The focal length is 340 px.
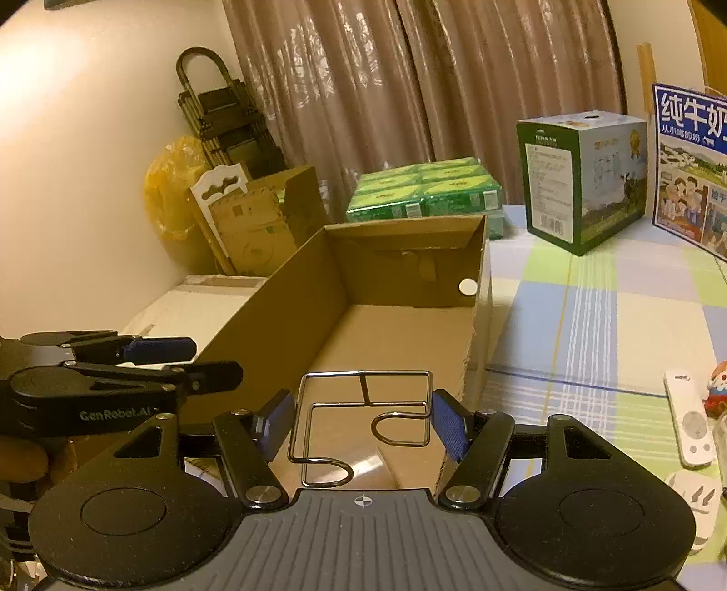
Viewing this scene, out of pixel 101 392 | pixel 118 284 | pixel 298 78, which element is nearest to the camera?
pixel 101 392

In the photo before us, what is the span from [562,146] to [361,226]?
0.317m

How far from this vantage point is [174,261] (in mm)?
1511

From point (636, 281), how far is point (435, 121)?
1.184m

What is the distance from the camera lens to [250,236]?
1261mm

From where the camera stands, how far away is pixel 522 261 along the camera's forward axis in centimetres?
48.5

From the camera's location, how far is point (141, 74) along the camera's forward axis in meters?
1.094

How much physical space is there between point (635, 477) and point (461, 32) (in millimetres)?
1572

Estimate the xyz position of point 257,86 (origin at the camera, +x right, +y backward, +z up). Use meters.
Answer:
(-0.631, -1.603, 1.351)

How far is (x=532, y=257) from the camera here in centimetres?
48.5

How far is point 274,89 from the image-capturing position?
1.568m

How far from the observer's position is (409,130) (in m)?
1.428

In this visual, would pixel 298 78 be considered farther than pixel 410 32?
Yes

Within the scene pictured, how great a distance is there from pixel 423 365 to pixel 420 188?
0.341m

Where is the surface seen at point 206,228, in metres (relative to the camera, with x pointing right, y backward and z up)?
(-0.673, -1.311, 0.367)

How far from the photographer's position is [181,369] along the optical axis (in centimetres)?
16.0

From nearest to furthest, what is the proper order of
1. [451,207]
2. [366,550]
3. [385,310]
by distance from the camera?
[366,550]
[385,310]
[451,207]

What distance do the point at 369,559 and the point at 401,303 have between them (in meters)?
0.430

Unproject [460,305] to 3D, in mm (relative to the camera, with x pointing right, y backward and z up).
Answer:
(126, -433, 13)

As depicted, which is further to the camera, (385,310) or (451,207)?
(451,207)

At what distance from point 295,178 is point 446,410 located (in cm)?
118.4

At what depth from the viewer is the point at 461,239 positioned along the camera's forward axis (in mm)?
370

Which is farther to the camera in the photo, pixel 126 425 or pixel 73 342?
pixel 73 342
